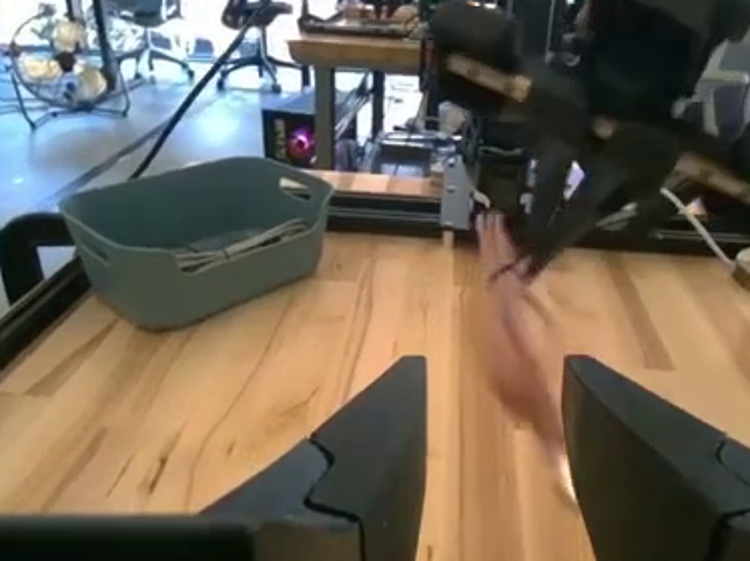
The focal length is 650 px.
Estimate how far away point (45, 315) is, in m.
0.509
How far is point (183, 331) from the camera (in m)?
0.515
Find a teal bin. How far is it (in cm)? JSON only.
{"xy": [197, 237], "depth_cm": 64.0}
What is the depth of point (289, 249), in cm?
56.8
